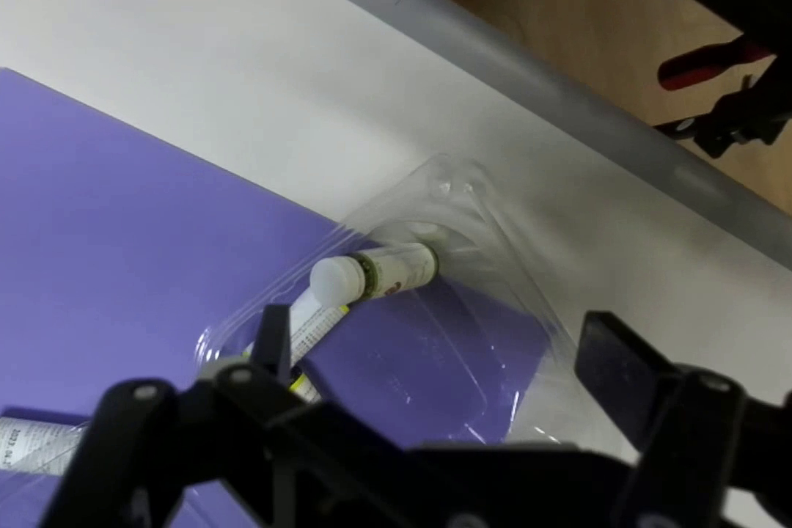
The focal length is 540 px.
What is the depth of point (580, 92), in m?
0.31
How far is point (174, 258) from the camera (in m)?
0.28
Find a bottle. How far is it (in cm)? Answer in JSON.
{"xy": [371, 273], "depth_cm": 24.0}
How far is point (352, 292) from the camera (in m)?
0.23
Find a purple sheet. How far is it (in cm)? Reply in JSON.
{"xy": [94, 228], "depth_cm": 27.8}
